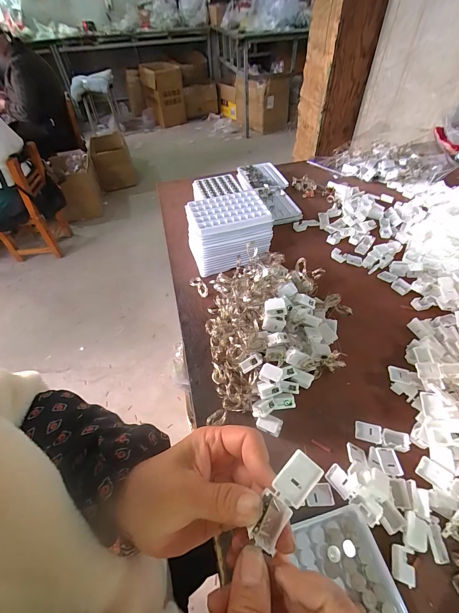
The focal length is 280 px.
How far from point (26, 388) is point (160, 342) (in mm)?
984

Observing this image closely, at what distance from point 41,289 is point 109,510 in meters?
1.651

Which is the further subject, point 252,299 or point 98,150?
point 98,150

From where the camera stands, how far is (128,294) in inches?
62.49

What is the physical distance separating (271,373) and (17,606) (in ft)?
0.840

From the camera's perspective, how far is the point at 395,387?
35.2 centimetres

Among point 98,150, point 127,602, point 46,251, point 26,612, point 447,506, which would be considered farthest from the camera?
point 98,150

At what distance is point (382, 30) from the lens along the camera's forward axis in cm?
97.4

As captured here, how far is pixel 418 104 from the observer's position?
36.33 inches

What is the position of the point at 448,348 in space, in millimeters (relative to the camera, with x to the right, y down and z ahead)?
(298, 57, 377)

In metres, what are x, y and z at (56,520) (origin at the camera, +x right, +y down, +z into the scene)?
(-0.113, 0.139, 0.181)

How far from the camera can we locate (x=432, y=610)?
0.764ft

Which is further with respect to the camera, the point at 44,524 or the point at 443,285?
the point at 443,285

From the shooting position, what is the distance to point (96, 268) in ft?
5.672

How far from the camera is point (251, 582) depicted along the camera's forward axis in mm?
147

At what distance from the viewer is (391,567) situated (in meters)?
0.248

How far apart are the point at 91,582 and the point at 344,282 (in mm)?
471

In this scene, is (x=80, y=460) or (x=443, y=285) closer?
(x=80, y=460)

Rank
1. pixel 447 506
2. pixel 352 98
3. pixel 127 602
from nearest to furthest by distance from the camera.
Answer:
pixel 127 602 → pixel 447 506 → pixel 352 98

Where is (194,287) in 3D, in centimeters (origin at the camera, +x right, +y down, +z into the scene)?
(-6.0, -3.4, 48.7)

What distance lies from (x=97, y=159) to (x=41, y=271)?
1003 mm

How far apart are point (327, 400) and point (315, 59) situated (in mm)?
1361

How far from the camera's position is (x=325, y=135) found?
1276mm
